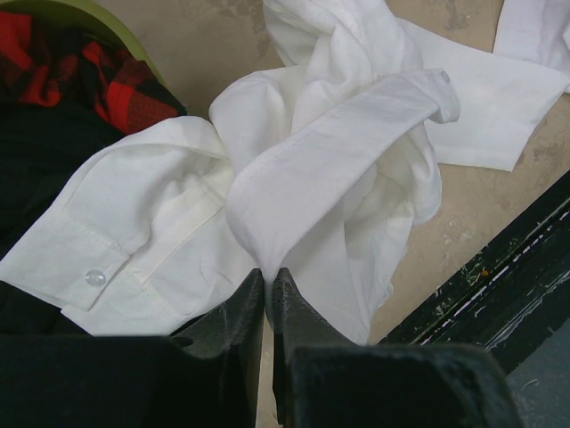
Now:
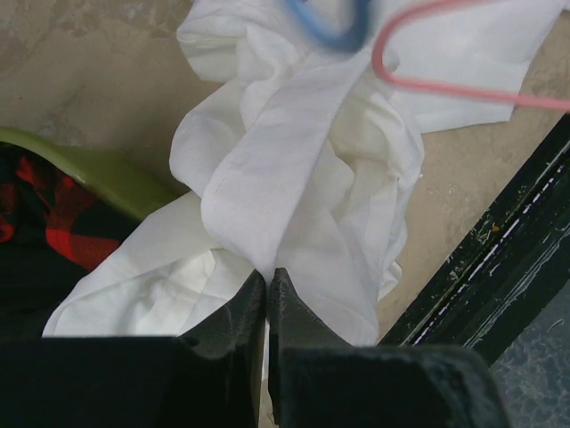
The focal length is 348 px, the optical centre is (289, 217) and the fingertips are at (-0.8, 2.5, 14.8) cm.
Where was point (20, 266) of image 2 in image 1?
[56, 129]
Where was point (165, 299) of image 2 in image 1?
[196, 190]
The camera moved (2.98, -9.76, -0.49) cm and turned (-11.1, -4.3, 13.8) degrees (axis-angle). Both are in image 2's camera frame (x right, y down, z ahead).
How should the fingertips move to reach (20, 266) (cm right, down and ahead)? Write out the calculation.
Same point in image 1: (56, 129)
Lens distortion: small
Without the rotation = (56, 129) rotated by (11.1, 4.3, -13.8) degrees = (59, 117)
Shift in y = 117 - 266 = -149 px
Pixels from centre = 117 - 217 = -100 px
Depth = (focal length × move down - pixels from centre × move ahead) / shift = (348 × (-9.76) - (-100) × (-0.49)) / (-149) = (-3396.48 - 49) / (-149) = -3445.48 / (-149) = 23.1 cm
Right of the camera ≈ -18.1 cm
Down from the camera ≈ 3.3 cm
Offset = (right, down, depth) - fingertips = (-18.1, 3.3, 23.1) - (-0.8, 2.5, 14.8) = (-17.3, 0.8, 8.3) cm
Would the fingertips close on that exact spot? no
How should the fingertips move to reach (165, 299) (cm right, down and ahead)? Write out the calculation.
Same point in image 1: (196, 190)
Lens distortion: small
Without the rotation = (196, 190) rotated by (11.1, 4.3, -13.8) degrees = (209, 143)
Shift in y = 143 - 299 = -156 px
Pixels from centre = 143 - 217 = -74 px
Depth = (focal length × move down - pixels from centre × move ahead) / shift = (348 × (-9.76) - (-74) × (-0.49)) / (-156) = (-3396.48 - 36.26) / (-156) = -3432.74 / (-156) = 22.0 cm
Right of the camera = (x - centre x) × depth / focal length = (165 - 289) × 22.0 / 348 = -7.8 cm
Down from the camera = (y - centre y) × depth / focal length = (299 - 217) × 22.0 / 348 = 5.2 cm
Offset = (right, down, depth) - fingertips = (-7.8, 5.2, 22.0) - (-0.8, 2.5, 14.8) = (-7.0, 2.7, 7.2) cm
Would the fingertips close on that exact spot? no
